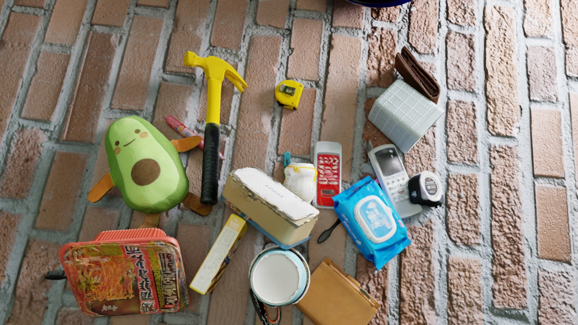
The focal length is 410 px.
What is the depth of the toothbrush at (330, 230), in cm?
80.4
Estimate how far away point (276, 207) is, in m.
0.697
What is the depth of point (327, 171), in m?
0.805
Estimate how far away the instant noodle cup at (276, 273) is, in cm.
68.5
